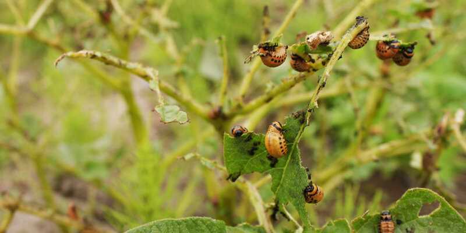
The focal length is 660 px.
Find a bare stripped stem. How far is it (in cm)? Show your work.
Location: (142, 74)
Edge pixels: (64, 53), (206, 108)
Size in pixels = √((206 − 64)² + (108 − 53)²) = 152 px
Actual size ≈ 4.9 cm
Depth = focal length × actual size / size in pixels = 660 × 4.9 / 152 = 21.3 cm
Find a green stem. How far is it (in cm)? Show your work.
Location: (225, 69)
Edge pixels: (222, 105), (223, 35)
Size in pixels = √((223 − 222)² + (105 − 35)²) = 70 px
Actual size ≈ 2.5 cm
Depth = focal length × actual size / size in pixels = 660 × 2.5 / 70 = 23.6 cm
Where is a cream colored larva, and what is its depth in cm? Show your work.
Location: (275, 141)
Edge pixels: (273, 122), (278, 158)
Size in pixels = √((278 − 273)² + (158 − 122)²) = 36 px
Actual size ≈ 1.0 cm
Depth = focal length × actual size / size in pixels = 660 × 1.0 / 36 = 18.3 cm
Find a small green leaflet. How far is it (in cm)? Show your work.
Location: (171, 114)
Edge pixels: (155, 109), (189, 119)
Size in pixels = √((189 − 155)² + (119 − 109)²) = 35 px
Actual size ≈ 1.0 cm
Depth = focal length × actual size / size in pixels = 660 × 1.0 / 35 = 18.9 cm
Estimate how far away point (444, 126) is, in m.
0.271
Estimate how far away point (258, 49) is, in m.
0.193
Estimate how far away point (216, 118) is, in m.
0.246
